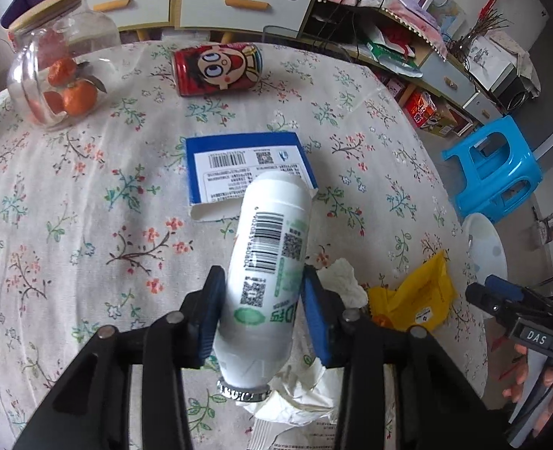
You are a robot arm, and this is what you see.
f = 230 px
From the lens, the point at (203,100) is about 0.199 meters away.
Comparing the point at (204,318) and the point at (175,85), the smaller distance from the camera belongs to the point at (204,318).
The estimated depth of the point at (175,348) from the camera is 0.064 meters.
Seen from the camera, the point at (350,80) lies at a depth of 0.291 meters.
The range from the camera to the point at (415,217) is 0.224 meters.
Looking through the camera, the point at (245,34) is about 0.551 meters away.
